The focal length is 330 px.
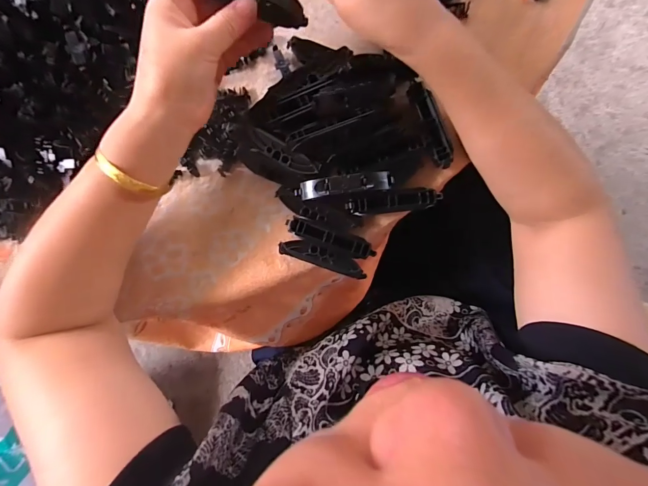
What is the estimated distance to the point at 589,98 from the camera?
35.88 inches

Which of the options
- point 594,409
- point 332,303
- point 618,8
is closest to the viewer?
point 594,409

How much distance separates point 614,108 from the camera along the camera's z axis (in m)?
0.896

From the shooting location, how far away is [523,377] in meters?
0.274

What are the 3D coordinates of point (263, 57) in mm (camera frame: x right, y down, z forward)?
(-57, -174, 315)

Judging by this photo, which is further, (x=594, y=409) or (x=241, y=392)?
(x=241, y=392)

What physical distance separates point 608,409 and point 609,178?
108.8cm

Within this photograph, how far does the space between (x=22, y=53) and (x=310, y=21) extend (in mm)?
242

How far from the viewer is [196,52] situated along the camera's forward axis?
8.77 inches

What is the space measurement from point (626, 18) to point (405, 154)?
41.51 inches

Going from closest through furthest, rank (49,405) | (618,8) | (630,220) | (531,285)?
(49,405)
(531,285)
(618,8)
(630,220)

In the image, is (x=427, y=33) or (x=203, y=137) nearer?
(x=427, y=33)

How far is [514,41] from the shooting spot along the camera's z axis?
0.299 meters

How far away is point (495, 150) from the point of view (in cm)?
27.8

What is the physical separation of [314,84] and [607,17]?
3.507 feet

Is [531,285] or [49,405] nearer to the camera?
[49,405]

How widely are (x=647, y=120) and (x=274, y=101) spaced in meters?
1.102

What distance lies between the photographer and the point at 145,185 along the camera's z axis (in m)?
0.245

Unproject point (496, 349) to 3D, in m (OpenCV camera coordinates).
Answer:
(0.145, 0.090, 0.281)

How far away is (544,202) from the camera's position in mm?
277

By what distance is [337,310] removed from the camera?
40.4cm

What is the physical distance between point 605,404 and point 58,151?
450 mm

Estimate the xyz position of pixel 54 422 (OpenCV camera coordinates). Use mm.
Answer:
(-180, 120, 224)
